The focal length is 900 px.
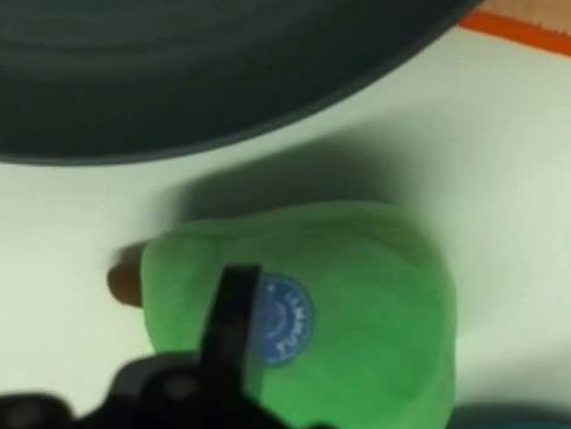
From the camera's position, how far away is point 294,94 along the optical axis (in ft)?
0.607

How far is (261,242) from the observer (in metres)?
0.210

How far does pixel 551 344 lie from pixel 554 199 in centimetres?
4.8

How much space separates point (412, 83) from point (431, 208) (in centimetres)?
3.6

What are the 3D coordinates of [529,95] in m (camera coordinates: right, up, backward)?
(0.059, 0.029, -0.215)

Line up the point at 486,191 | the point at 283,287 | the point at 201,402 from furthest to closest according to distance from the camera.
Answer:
the point at 486,191 → the point at 283,287 → the point at 201,402

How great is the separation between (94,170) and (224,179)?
35mm

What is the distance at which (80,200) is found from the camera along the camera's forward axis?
0.246 m

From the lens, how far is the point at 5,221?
0.829 ft

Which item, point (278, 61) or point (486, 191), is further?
point (486, 191)

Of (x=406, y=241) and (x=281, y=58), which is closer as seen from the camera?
(x=281, y=58)

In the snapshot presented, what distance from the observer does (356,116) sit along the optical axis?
0.731ft

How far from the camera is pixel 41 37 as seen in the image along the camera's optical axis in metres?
0.207

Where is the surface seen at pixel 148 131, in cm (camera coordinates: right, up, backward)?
(-3.0, 1.8, -19.7)

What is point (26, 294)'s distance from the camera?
266 mm

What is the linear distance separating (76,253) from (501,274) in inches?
4.63

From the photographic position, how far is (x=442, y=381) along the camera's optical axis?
21.0 cm

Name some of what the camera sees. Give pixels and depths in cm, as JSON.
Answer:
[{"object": "pear", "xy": [364, 318], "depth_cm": 20.3}]
